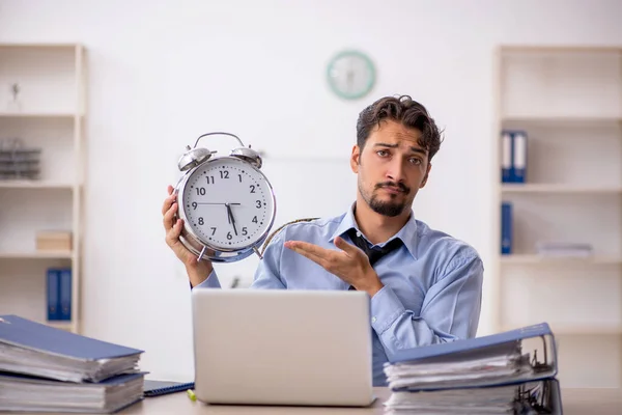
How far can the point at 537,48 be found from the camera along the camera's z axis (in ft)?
14.8

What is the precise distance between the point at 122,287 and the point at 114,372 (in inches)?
128

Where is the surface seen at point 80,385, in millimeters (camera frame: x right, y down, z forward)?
(-390, 300, 1459)

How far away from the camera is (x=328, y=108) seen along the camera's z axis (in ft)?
15.4

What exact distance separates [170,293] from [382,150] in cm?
274

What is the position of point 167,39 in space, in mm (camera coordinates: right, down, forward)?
(-782, -912, 4703)

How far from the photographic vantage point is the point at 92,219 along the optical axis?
15.4ft

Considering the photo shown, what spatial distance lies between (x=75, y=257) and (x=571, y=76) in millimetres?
2840

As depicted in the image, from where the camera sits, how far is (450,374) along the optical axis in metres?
1.40

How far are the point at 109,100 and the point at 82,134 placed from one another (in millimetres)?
236

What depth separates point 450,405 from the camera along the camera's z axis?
4.61 ft

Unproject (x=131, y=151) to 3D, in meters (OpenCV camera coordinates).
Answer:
(-0.98, -0.30, 4.70)

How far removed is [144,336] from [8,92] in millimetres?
1511

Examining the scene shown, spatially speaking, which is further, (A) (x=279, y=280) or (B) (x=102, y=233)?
(B) (x=102, y=233)

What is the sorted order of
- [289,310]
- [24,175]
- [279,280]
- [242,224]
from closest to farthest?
1. [289,310]
2. [242,224]
3. [279,280]
4. [24,175]

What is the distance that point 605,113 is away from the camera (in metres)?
4.73

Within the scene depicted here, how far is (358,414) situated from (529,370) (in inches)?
11.3

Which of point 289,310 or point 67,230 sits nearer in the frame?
point 289,310

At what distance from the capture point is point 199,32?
471 cm

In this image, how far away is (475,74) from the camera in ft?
15.4

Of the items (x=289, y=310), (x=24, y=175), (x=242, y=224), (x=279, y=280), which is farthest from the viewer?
(x=24, y=175)

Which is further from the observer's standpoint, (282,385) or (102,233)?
(102,233)

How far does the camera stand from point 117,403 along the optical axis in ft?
4.89
